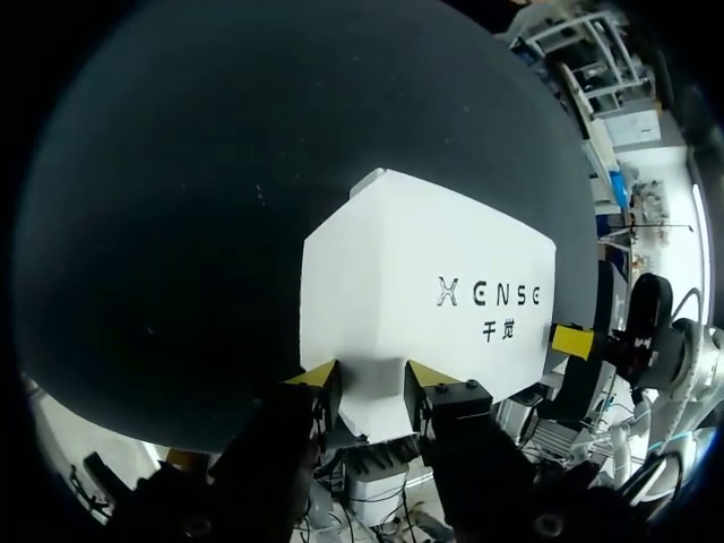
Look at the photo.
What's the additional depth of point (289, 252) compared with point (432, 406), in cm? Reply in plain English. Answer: 6.2 cm more distance.
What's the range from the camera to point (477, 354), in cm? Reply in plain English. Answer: Roughly 14.2 cm from the viewpoint.
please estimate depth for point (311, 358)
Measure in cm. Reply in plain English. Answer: Roughly 12.6 cm.
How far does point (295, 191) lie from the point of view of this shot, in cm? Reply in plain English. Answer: Depth: 12.9 cm.
